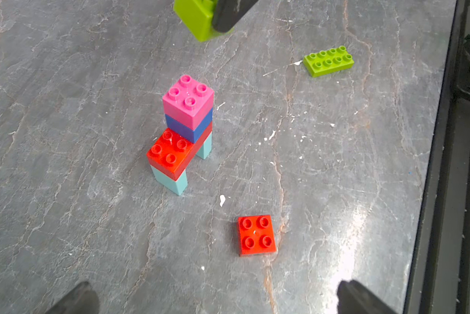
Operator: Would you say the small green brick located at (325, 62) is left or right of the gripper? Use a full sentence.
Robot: Relative to the end effector, the small green brick located at (325, 62) falls on the right.
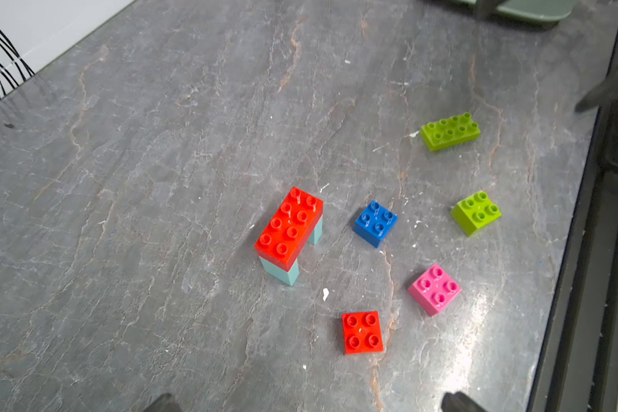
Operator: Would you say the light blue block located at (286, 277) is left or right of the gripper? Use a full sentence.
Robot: Relative to the end effector, the light blue block located at (286, 277) falls on the left.
